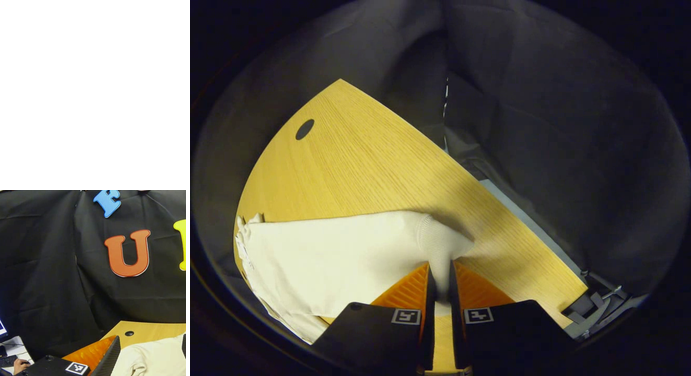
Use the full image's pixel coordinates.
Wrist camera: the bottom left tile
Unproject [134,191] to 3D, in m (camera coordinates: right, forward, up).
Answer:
(0.174, 0.619, 0.692)

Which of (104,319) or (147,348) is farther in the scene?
(104,319)

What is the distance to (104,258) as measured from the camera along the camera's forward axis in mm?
846

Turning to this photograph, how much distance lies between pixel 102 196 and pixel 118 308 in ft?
3.166

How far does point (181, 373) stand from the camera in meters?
0.247

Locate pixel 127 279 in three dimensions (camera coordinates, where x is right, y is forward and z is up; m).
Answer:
(0.208, 0.753, 0.026)

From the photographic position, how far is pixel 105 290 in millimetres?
869

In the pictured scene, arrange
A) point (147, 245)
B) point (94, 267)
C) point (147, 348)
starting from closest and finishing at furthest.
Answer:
point (147, 348)
point (147, 245)
point (94, 267)

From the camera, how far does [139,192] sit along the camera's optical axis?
1.947 feet

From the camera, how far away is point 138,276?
70.1 centimetres

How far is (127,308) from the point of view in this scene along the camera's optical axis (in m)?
0.792

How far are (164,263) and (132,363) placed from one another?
55.8 centimetres

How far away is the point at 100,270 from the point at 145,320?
48.0 centimetres

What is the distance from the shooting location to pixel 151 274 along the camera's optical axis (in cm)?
64.2

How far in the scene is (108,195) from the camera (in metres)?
0.748

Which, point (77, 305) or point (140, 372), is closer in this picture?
point (140, 372)

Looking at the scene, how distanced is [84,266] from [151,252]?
0.489 metres

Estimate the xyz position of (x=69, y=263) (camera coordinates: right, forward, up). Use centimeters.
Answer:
(-19.0, 96.4, 15.9)

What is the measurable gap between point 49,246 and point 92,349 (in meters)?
0.925

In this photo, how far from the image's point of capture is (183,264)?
1.632ft

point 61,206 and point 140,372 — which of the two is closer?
point 140,372

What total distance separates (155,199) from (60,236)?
71.3 cm

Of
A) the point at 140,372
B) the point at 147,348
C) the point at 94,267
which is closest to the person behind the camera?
the point at 140,372
